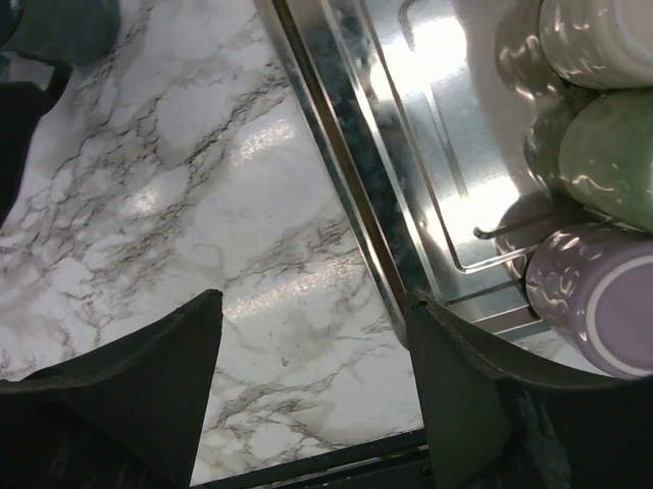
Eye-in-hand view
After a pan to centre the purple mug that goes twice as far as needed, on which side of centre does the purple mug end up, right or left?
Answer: Left.
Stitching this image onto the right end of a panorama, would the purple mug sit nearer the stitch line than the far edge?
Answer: No.
